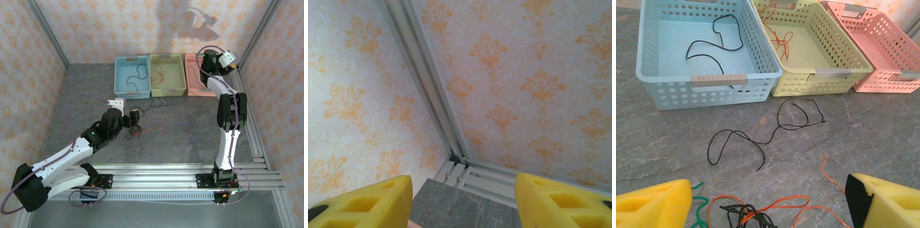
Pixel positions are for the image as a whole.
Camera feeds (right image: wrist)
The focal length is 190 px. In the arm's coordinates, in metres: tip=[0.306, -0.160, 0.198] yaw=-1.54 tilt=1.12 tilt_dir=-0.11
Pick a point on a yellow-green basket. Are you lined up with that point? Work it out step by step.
Yellow-green basket: pixel (806, 85)
Going straight down, the gripper lands at: (730, 227)
Offset right in the image ≈ 0.117 m
Offset up in the image ≈ 0.239 m
Image right, in the arm's axes = (cos(yaw), sin(yaw)) = (cos(-1.54), sin(-1.54)) = (0.031, -1.000)
Image up, in the arm's axes = (-sin(yaw), cos(yaw)) = (1.000, 0.031)
Move = offset right × image right + offset up × image up = 0.117 × (0.031, -1.000) + 0.239 × (1.000, 0.031) = (0.243, -0.110) m
Target = tip + move = (0.306, -0.160) + (0.243, -0.110) = (0.549, -0.270) m
Length of the move = √(0.243² + (-0.110)²) = 0.267 m
Lined up (within 0.02 m)? 0.267 ≥ 0.02, so no
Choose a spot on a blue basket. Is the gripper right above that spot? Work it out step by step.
Blue basket: pixel (711, 92)
Going straight down, the gripper lands at: (730, 227)
Offset right in the image ≈ -0.055 m
Offset up in the image ≈ 0.178 m
Image right, in the arm's axes = (cos(yaw), sin(yaw)) = (cos(-1.54), sin(-1.54)) = (0.031, -1.000)
Image up, in the arm's axes = (-sin(yaw), cos(yaw)) = (1.000, 0.031)
Move = offset right × image right + offset up × image up = -0.055 × (0.031, -1.000) + 0.178 × (1.000, 0.031) = (0.176, 0.061) m
Target = tip + move = (0.306, -0.160) + (0.176, 0.061) = (0.482, -0.099) m
Length of the move = √(0.176² + 0.061²) = 0.186 m
Lined up (within 0.02 m)? 0.186 ≥ 0.02, so no
